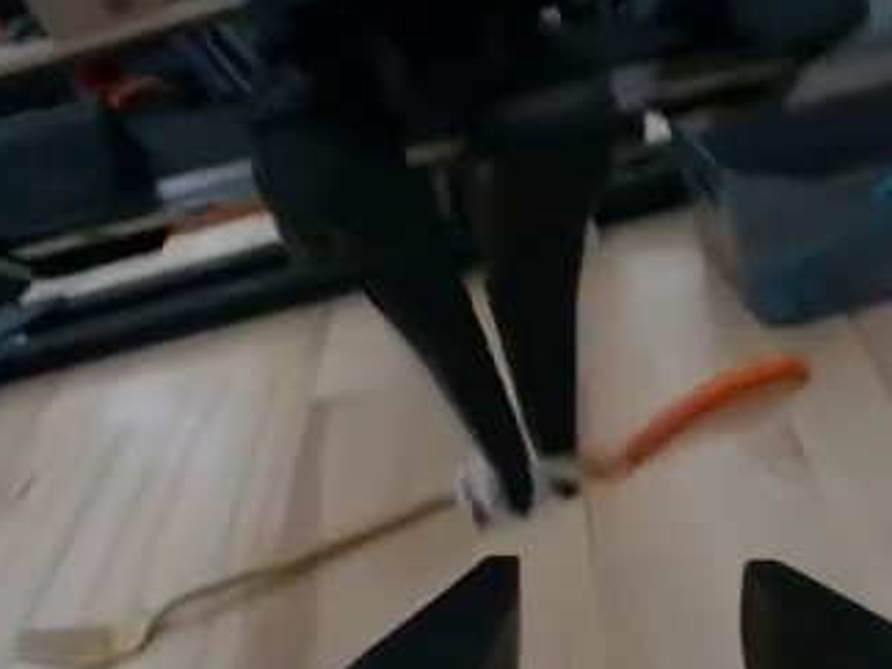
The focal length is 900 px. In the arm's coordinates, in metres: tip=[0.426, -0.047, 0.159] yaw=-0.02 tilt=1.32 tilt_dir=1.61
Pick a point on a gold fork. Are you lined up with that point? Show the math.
Gold fork: pixel (98, 642)
Where the gripper would land, going straight down: below the image
Gap right in the image ≈ -0.245 m
Gap up in the image ≈ 0.180 m
Image right, in the arm's axes = (cos(yaw), sin(yaw)) = (cos(-0.02), sin(-0.02)) = (1.000, -0.020)
Image up, in the arm's axes = (-sin(yaw), cos(yaw)) = (0.020, 1.000)
Move = gap right · image right + gap up · image up = -0.245 · (1.000, -0.020) + 0.180 · (0.020, 1.000) = (-0.241, 0.185) m
Target = tip + move = (0.426, -0.047) + (-0.241, 0.185) = (0.185, 0.138) m
Length of the move = √((-0.241)² + 0.185²) = 0.304 m
Lined up (within 0.02 m)? 0.304 ≥ 0.02, so no
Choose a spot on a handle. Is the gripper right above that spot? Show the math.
Handle: pixel (713, 402)
Where the gripper would land, going straight down: below the image
Gap right in the image ≈ 0.024 m
Gap up in the image ≈ 0.269 m
Image right, in the arm's axes = (cos(yaw), sin(yaw)) = (cos(-0.02), sin(-0.02)) = (1.000, -0.020)
Image up, in the arm's axes = (-sin(yaw), cos(yaw)) = (0.020, 1.000)
Move = gap right · image right + gap up · image up = 0.024 · (1.000, -0.020) + 0.269 · (0.020, 1.000) = (0.029, 0.269) m
Target = tip + move = (0.426, -0.047) + (0.029, 0.269) = (0.455, 0.222) m
Length of the move = √(0.029² + 0.269²) = 0.271 m
Lined up (within 0.02 m)? 0.271 ≥ 0.02, so no
